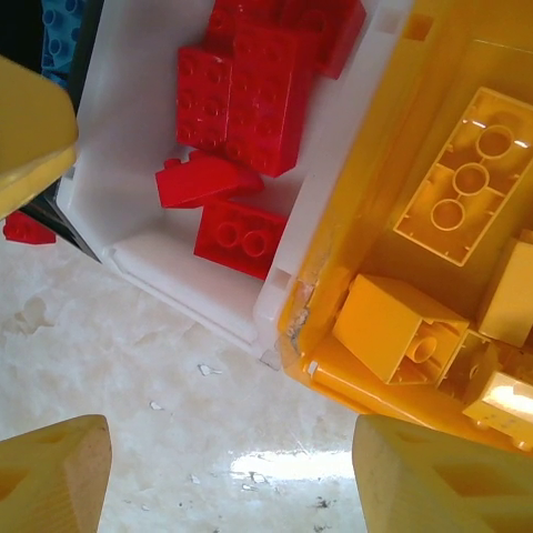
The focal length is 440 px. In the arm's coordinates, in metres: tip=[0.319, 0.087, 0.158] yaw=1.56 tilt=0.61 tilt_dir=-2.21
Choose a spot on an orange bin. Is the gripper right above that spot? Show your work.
Orange bin: pixel (356, 188)
Where the gripper would land: (353, 328)
Offset right in the image ~ 0.009 m
Offset up in the image ~ 0.057 m
Image right, in the arm's axes = (cos(yaw), sin(yaw)) = (cos(1.56), sin(1.56)) = (0.011, 1.000)
Image up, in the arm's axes = (-sin(yaw), cos(yaw)) = (-1.000, 0.011)
Move = offset right * image right + offset up * image up = 0.009 * (0.011, 1.000) + 0.057 * (-1.000, 0.011) = (-0.057, 0.010) m
New position = tip + move = (0.319, 0.087) + (-0.057, 0.010) = (0.262, 0.097) m
Length of the move = sqrt((-0.057)**2 + 0.010**2) = 0.058 m
Lined up (within 0.02 m)? 0.058 >= 0.02, so no
